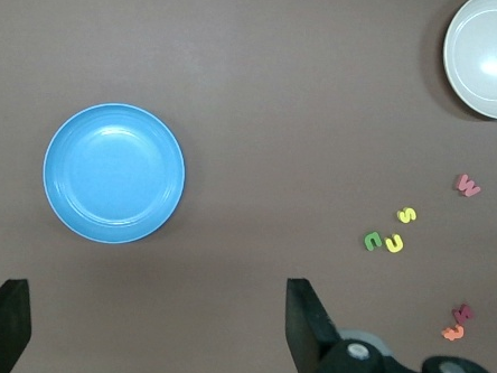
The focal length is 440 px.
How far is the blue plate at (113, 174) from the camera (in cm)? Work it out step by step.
True size: about 19.9 cm
Edges: (64, 223), (164, 123)
Size in the image = sqrt((164 - 64)^2 + (223 - 123)^2) = 141 px
Depth = focal length * true size / size in the image = 440 * 19.9 / 141 = 62.1 cm
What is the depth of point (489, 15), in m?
0.653
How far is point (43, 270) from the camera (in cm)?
62.9
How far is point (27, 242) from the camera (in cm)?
62.7
